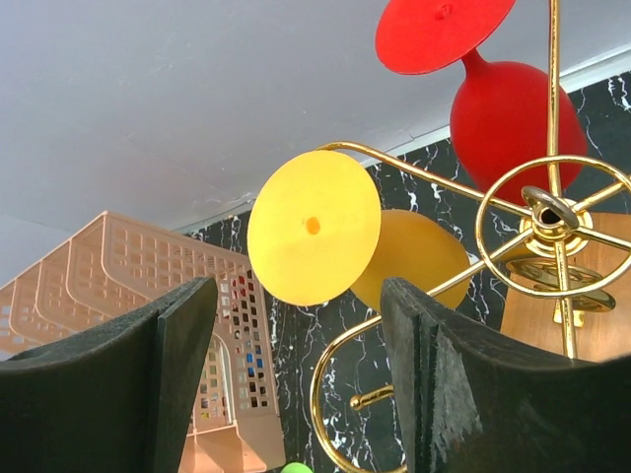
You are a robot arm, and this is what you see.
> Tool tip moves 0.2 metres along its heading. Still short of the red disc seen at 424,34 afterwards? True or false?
false
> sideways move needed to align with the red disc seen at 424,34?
0.064 metres right or so.
